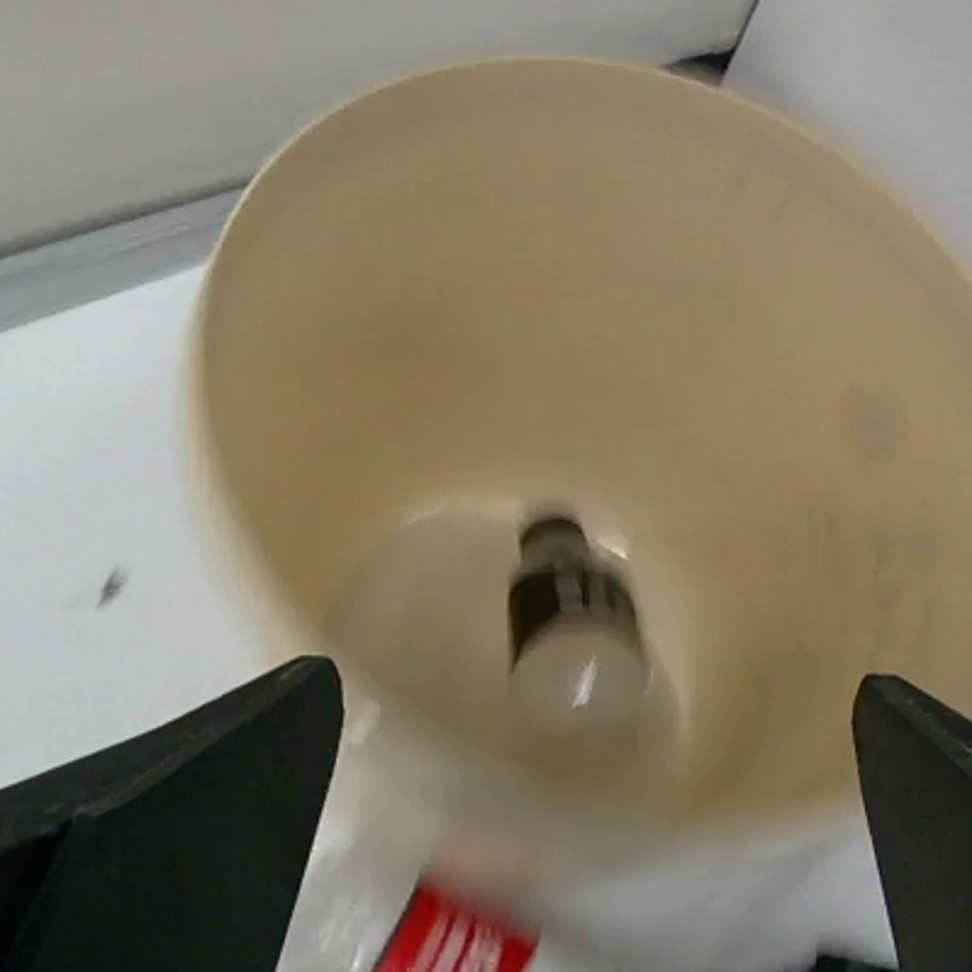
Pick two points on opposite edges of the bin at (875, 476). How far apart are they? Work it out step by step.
Physical size ~ 30.3 cm
Opposite edges: (463, 891), (747, 100)
Size in the image = sqrt((747 - 463)**2 + (891 - 100)**2) = 840 px
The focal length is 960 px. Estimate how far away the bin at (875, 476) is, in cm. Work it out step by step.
Distance = focal length * physical size / size in the image = 960 * 30.3 / 840 = 34.6 cm
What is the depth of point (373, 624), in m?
0.435
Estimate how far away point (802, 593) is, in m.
0.392
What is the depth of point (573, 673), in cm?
43.8
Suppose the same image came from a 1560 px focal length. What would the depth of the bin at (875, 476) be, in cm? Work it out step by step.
Distance = focal length * physical size / size in the image = 1560 * 30.3 / 840 = 56.3 cm
